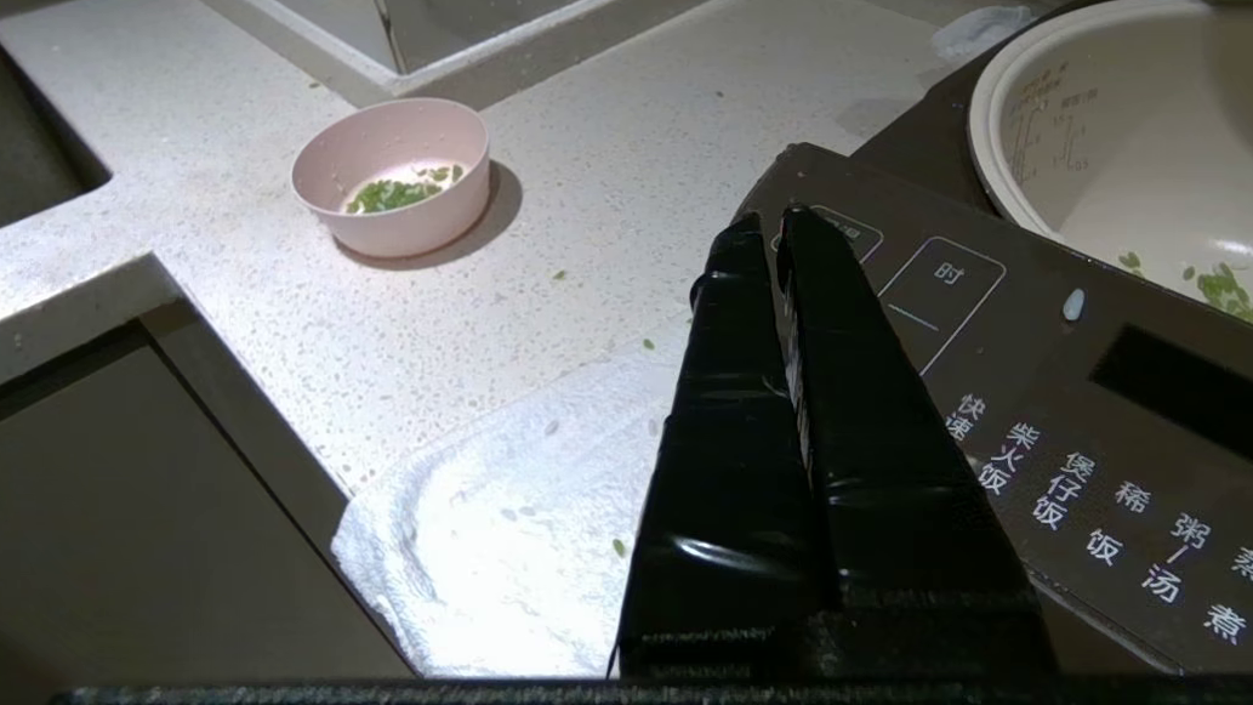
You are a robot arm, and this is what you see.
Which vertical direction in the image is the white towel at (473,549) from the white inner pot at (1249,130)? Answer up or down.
down
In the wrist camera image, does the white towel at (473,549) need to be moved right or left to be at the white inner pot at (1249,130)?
right
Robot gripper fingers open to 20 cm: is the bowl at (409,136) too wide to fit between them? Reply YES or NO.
NO
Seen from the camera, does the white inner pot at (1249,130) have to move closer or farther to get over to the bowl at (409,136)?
farther
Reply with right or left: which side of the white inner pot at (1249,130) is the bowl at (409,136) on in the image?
left
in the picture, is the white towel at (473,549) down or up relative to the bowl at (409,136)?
down
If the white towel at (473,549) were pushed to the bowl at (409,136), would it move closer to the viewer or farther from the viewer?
farther
